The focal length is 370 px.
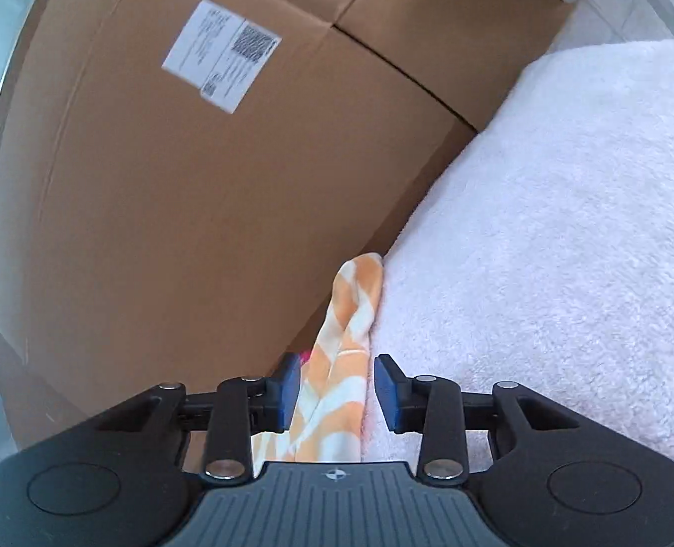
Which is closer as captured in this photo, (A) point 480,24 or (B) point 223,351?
(A) point 480,24

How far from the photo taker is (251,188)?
1.078 ft

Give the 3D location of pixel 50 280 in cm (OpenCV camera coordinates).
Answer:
(-38.9, 1.0, 39.5)

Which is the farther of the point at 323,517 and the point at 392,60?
the point at 392,60

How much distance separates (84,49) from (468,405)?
42.4 cm

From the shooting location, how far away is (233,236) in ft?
1.162

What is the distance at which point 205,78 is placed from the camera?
0.277 metres

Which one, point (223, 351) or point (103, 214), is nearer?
point (103, 214)

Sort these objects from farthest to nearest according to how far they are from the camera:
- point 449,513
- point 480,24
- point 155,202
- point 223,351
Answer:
point 223,351
point 155,202
point 480,24
point 449,513

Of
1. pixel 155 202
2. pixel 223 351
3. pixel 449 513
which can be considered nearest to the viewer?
pixel 449 513

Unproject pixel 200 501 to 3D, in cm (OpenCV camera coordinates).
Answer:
(-2.2, 3.7, 4.9)

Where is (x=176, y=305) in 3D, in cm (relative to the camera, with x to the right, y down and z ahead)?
(-18.3, 3.7, 39.8)

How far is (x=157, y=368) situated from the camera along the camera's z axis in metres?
0.452

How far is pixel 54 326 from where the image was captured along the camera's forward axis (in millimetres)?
435

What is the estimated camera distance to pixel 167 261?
370mm

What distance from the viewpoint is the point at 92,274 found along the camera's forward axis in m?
0.383

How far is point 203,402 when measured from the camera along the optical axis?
0.085 metres

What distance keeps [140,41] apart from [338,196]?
0.798ft

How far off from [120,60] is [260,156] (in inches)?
6.96

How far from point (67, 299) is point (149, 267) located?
16.7 centimetres

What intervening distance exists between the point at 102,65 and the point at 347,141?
25.7 cm

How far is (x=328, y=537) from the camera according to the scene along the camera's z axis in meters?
0.043

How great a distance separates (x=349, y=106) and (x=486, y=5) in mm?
158
